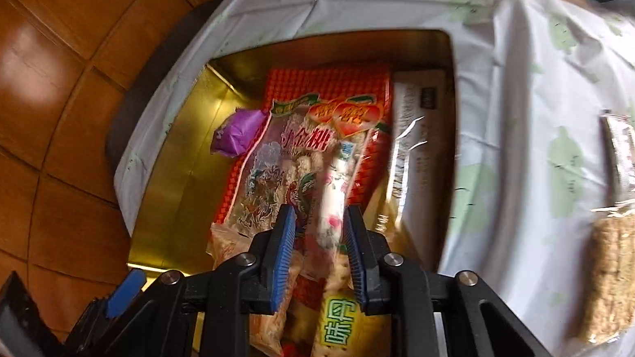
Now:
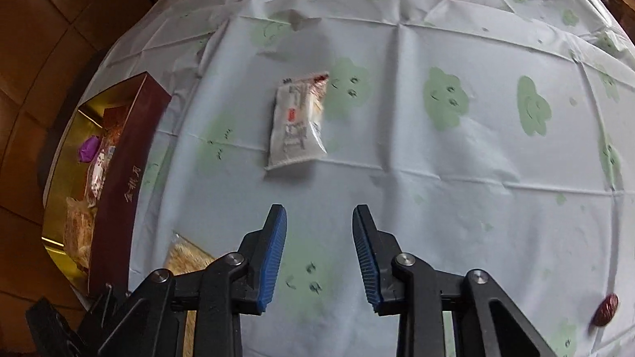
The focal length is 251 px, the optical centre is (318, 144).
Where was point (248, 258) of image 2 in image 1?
on the gripper
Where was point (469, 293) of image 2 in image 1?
on the gripper
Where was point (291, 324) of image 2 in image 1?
out of view
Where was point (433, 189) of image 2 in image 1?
out of view
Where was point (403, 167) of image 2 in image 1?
out of view
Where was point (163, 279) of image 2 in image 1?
on the gripper
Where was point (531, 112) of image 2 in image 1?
out of view
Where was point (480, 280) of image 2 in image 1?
on the gripper
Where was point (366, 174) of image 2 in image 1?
out of view
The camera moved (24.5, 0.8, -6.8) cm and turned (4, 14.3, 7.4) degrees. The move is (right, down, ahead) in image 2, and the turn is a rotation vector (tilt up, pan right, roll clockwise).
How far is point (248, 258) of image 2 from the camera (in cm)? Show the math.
Match in image 1: it moves with the camera, so can't triangulate
Depth ≈ 7.8 cm
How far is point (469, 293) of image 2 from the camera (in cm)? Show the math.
Match in image 1: it moves with the camera, so can't triangulate
Depth ≈ 5.8 cm
